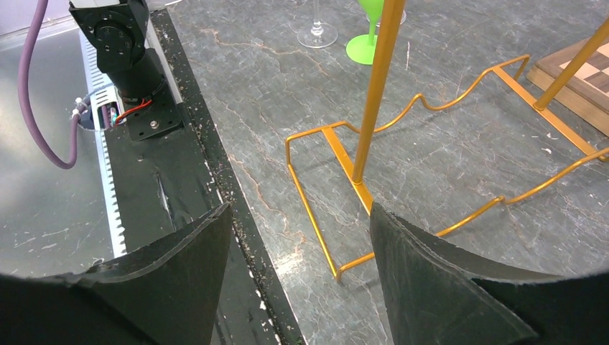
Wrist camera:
Query: How should I move, left or right, to get my gripper in line with the gold rack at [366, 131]? Reply in plain English.
Result: Should be right.
Query: What's the along-axis gap between the gripper tips and the gold rack? Reply in plain English.
Result: 92 mm forward.
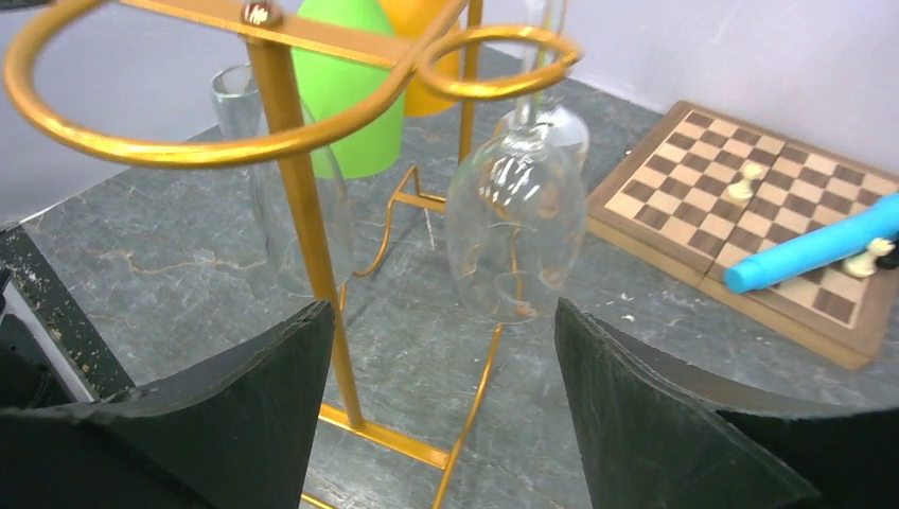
Query: How should I move, left or right, to get my gripper in line with the rack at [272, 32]? Reply in plain English.
Result: Should be left.
Query: What's the along-axis gap between the gripper tips and the rack? Reply in plain English.
Result: 25 mm forward.
